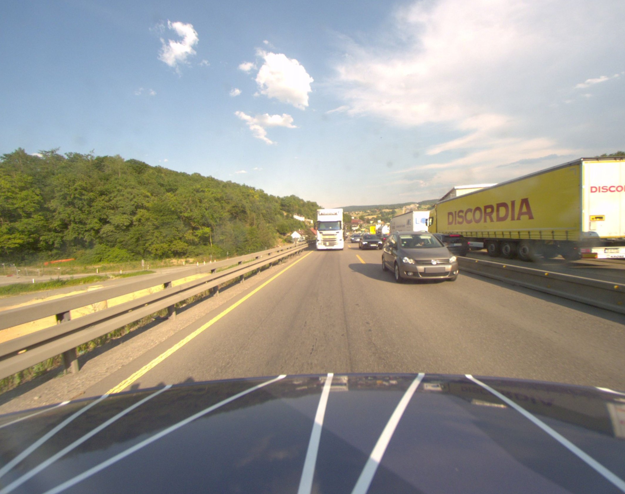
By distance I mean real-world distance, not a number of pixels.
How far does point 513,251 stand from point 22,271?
97.2 m

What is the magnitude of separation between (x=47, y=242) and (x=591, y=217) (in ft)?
353

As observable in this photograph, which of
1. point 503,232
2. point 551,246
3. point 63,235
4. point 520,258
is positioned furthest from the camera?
point 63,235

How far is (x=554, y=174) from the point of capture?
983 centimetres

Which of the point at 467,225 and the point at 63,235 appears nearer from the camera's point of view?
the point at 467,225

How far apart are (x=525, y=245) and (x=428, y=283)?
7042 millimetres

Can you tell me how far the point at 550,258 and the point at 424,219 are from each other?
16.8 m

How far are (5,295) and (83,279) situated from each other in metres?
10.8

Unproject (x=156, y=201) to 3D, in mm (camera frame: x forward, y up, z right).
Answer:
(82984, 13574, -45586)

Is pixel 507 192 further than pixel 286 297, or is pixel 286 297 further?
pixel 507 192

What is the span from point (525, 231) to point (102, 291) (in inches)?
1250

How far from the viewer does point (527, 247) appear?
1152cm

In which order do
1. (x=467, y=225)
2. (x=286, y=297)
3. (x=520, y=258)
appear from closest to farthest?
(x=286, y=297), (x=520, y=258), (x=467, y=225)

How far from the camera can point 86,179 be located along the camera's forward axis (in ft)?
266

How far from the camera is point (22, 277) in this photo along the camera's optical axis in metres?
65.7

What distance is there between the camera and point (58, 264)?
7661 centimetres

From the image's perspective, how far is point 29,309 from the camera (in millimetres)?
35375

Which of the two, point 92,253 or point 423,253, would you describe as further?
point 92,253

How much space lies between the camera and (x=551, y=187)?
1002 centimetres

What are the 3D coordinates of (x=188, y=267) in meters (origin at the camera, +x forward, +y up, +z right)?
(75.30, -5.42, -32.78)

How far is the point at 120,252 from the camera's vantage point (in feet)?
263

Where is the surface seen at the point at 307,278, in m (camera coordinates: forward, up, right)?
(10.33, -1.21, -0.11)

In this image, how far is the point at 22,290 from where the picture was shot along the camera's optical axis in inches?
2178
